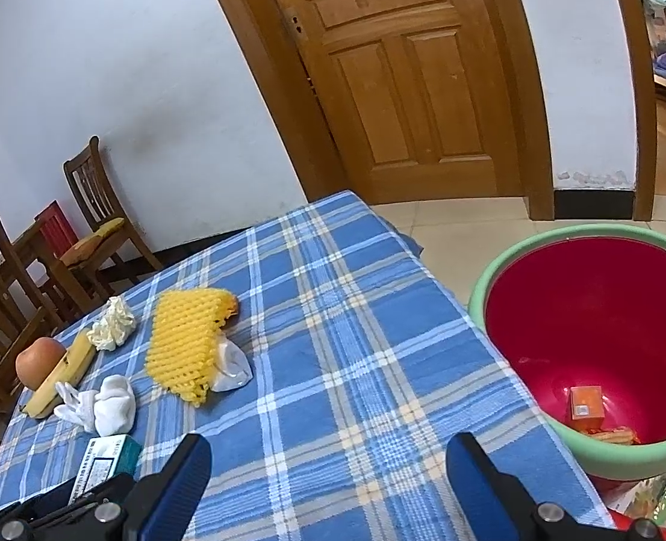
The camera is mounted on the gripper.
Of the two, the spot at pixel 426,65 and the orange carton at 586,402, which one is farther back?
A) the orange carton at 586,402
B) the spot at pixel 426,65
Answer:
B
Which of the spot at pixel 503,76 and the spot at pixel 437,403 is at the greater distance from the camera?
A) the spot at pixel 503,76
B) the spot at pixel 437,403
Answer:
A
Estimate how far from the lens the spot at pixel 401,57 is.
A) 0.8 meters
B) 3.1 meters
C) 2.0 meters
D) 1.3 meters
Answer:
D
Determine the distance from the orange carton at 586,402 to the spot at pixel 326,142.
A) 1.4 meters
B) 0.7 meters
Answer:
A
